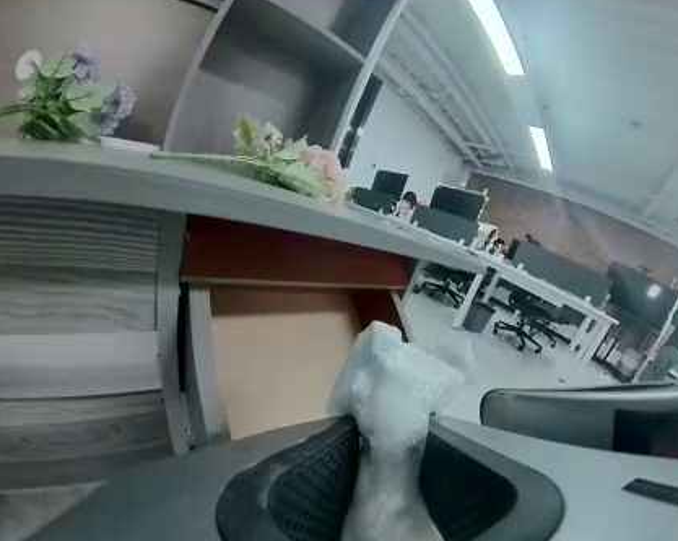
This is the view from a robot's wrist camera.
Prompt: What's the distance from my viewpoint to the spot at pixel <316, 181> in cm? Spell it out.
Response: thirty-three centimetres

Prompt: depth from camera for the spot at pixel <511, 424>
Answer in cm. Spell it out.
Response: seven centimetres

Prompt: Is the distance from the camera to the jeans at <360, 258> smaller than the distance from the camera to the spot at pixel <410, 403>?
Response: no jeans in view

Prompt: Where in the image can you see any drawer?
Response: <282, 367>

